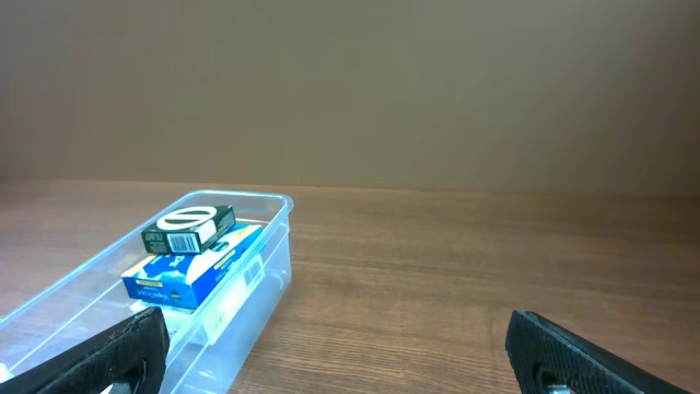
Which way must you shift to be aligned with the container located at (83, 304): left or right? left
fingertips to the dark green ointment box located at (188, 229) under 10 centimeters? no
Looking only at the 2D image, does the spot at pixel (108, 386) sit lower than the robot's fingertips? yes
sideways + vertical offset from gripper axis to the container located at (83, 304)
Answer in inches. left by 8.5 inches, down by 5.1 inches
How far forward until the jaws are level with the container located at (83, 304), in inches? about 6.0 inches
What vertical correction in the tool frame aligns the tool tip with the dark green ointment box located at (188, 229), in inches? down by 3.7 inches
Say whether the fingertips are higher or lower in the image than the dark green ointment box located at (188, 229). lower
